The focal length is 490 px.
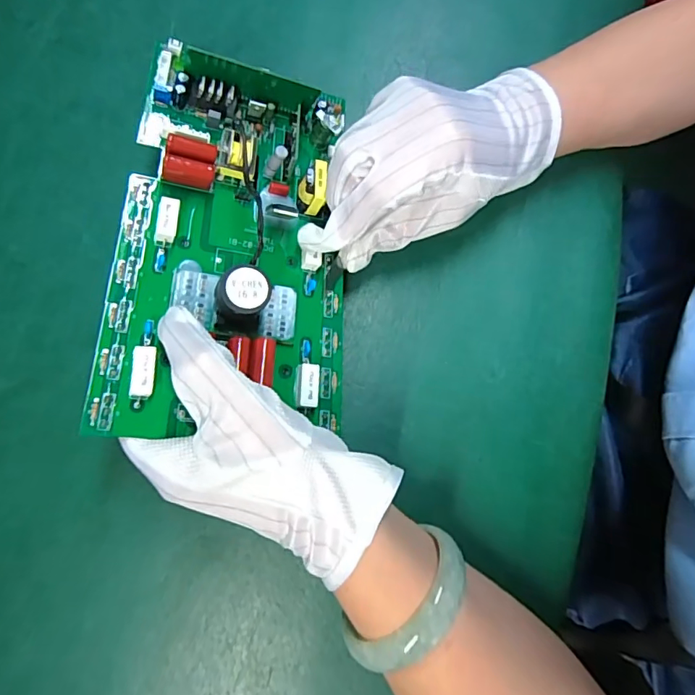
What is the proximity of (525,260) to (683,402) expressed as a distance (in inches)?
4.89

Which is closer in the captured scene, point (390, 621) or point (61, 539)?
point (390, 621)

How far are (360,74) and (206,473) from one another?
0.293 meters

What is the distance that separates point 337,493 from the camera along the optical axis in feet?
0.722

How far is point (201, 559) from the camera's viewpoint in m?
0.285

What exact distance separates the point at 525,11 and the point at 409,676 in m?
0.436

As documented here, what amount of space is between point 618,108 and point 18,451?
414mm

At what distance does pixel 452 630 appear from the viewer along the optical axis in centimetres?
22.7

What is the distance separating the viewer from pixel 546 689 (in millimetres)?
237

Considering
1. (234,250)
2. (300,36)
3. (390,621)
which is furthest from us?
(300,36)

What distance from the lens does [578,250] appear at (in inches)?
12.91

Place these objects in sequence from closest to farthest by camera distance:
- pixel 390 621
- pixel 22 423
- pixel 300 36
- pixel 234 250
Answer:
pixel 390 621, pixel 234 250, pixel 22 423, pixel 300 36

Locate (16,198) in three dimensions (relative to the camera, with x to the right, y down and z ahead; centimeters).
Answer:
(-22.1, -10.0, 30.4)

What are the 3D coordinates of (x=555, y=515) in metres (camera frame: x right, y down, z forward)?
(0.122, 0.096, 0.310)

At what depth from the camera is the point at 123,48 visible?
0.323 metres

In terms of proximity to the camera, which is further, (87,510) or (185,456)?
(87,510)

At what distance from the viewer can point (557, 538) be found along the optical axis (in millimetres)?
309

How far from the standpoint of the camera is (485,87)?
10.76 inches

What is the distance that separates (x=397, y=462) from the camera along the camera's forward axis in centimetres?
30.3

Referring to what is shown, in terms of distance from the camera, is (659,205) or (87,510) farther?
(659,205)

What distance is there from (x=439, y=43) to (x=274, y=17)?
126 mm

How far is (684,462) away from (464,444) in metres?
0.123

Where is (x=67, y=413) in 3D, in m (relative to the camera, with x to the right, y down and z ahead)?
(-0.170, 0.038, 0.293)
